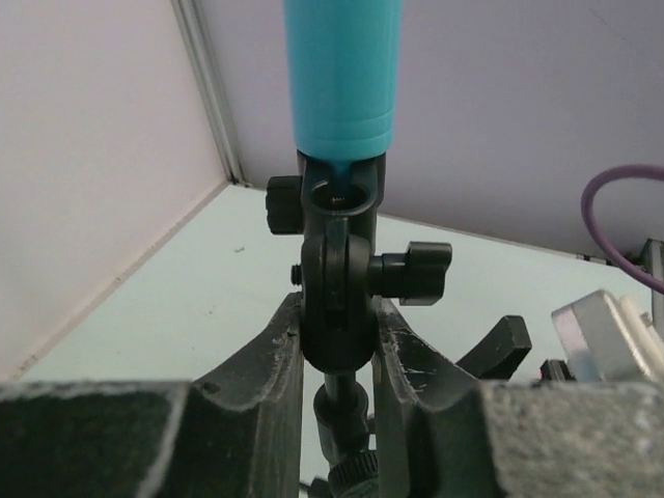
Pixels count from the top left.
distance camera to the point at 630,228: 0.623 metres
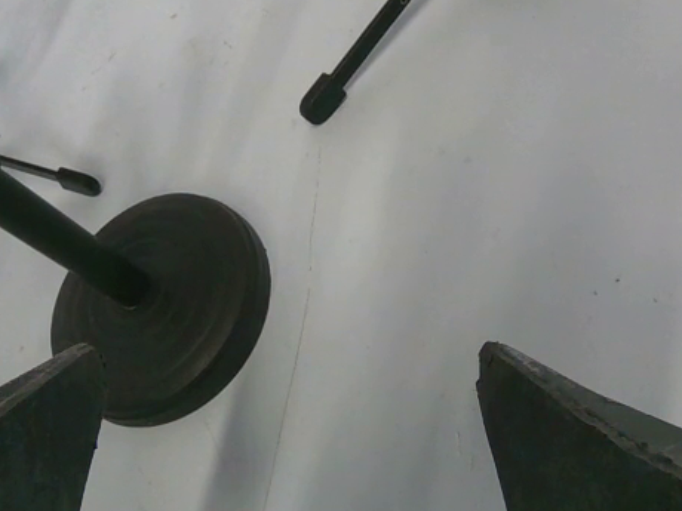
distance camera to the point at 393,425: 0.228 metres
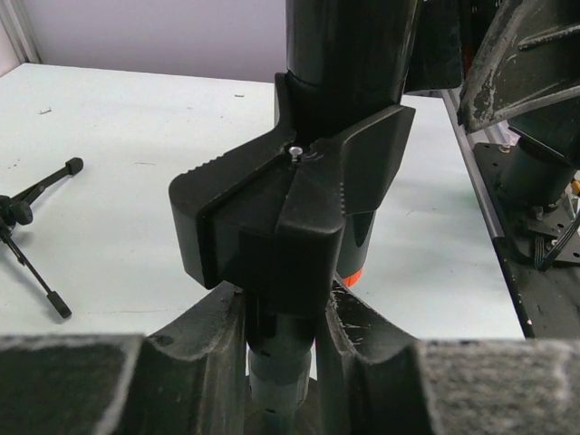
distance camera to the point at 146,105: 0.570 metres
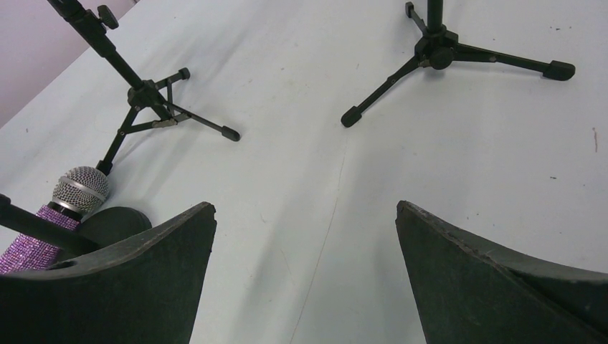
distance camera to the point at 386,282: 0.234 metres
